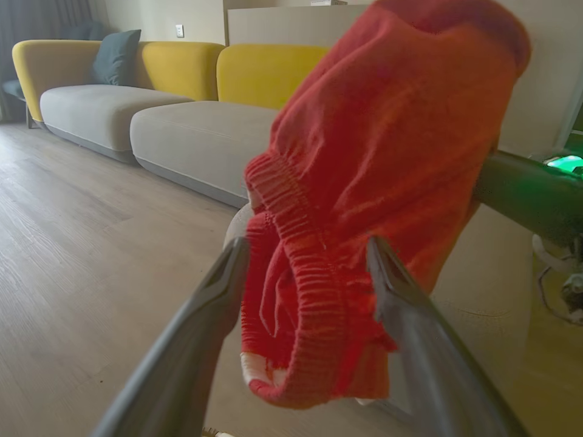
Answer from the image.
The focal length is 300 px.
From this vantage point, how far off is the yellow-backed sofa at <105, 103>, in cm? Number only.
163
What is the depth value of the surface at <307, 18>, in cm? Number only.
164
In the actual world, the yellow-backed sofa at <105, 103> is how far from the surface at <296, 73>, in cm? Number only.
103
Who is nearer to the camera, the surface at <36, 312> or the surface at <121, 138>?
surface at <36, 312>
